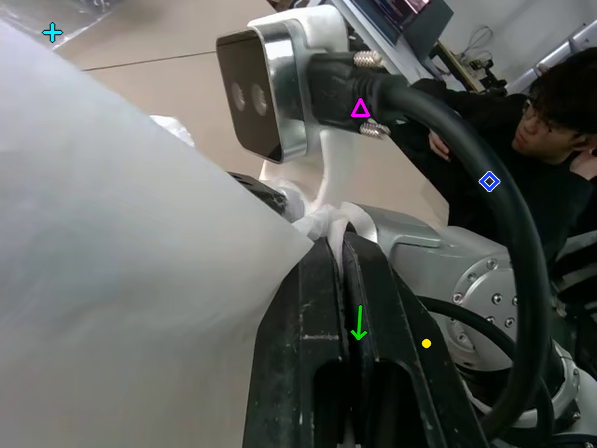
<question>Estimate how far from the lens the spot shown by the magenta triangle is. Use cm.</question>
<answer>The depth is 8.9 cm.</answer>
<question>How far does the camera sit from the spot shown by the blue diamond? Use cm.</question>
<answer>7.1 cm or so.</answer>
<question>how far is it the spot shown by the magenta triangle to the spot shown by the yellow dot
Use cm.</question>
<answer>Roughly 5.6 cm.</answer>
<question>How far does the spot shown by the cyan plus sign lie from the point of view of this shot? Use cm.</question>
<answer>I'd say 26.1 cm.</answer>
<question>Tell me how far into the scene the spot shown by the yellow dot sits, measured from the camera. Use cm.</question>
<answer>The depth is 6.3 cm.</answer>
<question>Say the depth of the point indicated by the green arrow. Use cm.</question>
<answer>Around 6.1 cm.</answer>
